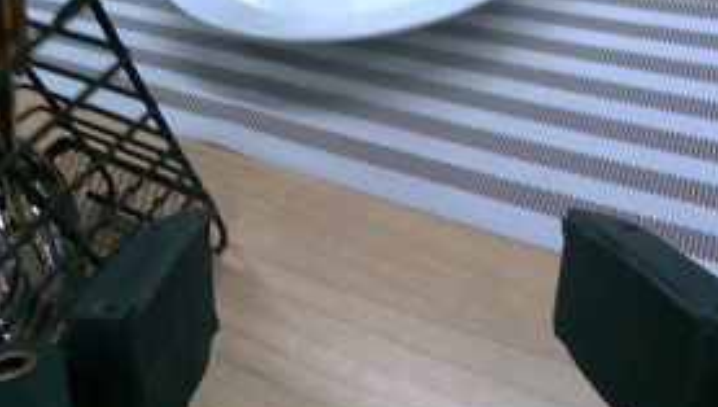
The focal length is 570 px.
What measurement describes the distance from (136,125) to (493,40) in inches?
7.11

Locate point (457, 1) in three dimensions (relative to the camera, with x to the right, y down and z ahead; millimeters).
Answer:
(42, -87, 246)

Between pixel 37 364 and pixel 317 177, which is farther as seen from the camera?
pixel 317 177

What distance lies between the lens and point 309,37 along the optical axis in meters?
0.236

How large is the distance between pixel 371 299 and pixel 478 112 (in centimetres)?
9.9

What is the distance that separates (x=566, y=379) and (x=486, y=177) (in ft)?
0.272

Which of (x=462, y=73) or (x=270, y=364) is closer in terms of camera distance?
(x=270, y=364)

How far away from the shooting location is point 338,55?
11.14 inches

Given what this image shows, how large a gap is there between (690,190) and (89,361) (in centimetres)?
21.2

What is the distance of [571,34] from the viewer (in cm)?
27.2

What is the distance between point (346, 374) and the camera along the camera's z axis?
0.598 feet

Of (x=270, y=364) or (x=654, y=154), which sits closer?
(x=270, y=364)

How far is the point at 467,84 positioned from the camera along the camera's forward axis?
259 mm

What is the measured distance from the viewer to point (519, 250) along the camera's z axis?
203mm

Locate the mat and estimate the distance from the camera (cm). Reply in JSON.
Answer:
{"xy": [667, 71], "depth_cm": 24.9}

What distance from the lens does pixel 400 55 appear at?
0.909 feet

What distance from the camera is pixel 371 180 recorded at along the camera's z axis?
9.07 inches

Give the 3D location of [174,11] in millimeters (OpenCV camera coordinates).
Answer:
(-109, -113, 330)
